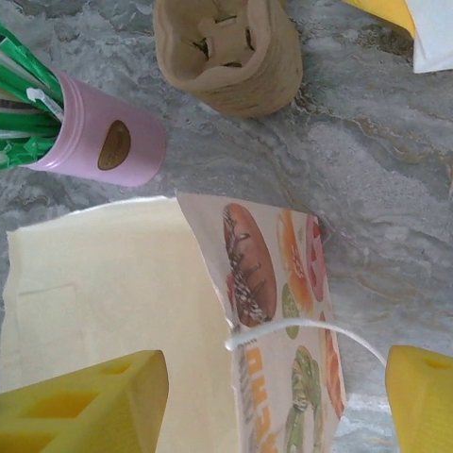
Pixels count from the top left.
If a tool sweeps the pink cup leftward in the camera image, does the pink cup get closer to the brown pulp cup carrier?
No.
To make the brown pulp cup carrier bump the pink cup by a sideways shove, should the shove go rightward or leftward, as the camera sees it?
Leftward.
